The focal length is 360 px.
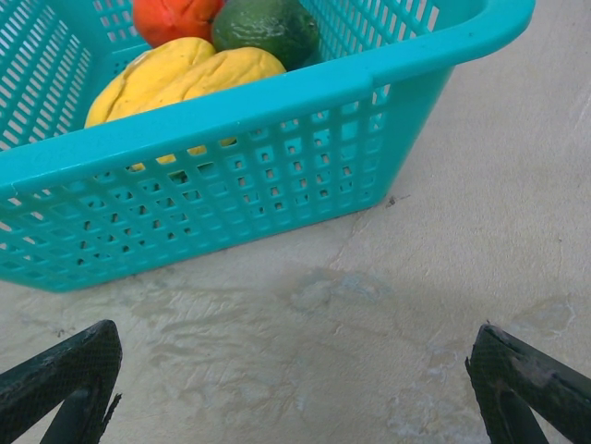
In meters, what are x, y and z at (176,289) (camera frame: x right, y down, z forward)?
(-0.060, 0.036, 0.188)

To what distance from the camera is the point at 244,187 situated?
0.479 feet

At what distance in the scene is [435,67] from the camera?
9.9 cm

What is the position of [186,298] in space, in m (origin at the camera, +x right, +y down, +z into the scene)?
(-0.054, 0.040, 0.184)

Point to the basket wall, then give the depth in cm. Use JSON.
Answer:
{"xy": [231, 185], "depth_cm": 14.3}

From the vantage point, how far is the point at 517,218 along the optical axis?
0.182m

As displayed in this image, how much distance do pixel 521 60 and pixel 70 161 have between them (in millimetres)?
303

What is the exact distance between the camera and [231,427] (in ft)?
0.470

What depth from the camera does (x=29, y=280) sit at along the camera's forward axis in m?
0.169

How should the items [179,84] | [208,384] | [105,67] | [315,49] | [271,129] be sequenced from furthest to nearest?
[105,67] → [315,49] → [179,84] → [208,384] → [271,129]

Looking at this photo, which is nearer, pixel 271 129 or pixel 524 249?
pixel 271 129

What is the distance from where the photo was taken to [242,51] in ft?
0.784

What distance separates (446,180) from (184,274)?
15.4 centimetres

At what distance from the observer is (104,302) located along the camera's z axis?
18.9 centimetres

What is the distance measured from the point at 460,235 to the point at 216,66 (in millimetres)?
173

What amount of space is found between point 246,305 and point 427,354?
0.084m

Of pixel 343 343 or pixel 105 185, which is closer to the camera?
pixel 105 185

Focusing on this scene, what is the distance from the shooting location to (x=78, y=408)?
0.266ft
